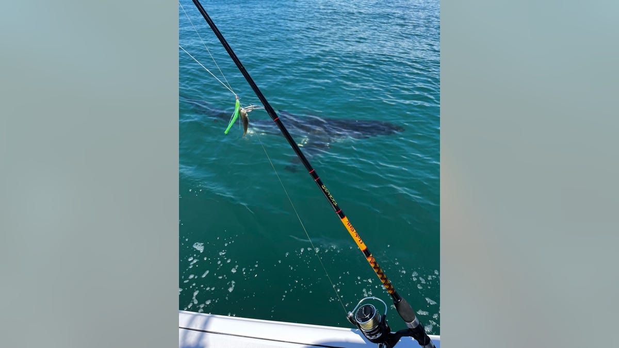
Input: what is distance of the reel spool to the camera
In centimeters, please. Digits only.
Output: 125
Input: How wide do my fingers need to spread to hold the rod grip, in centimeters? Digits only.
Output: 3
Input: If I'm looking through this camera, how far away is the rod grip, in centimeters? Digits only.
Output: 123
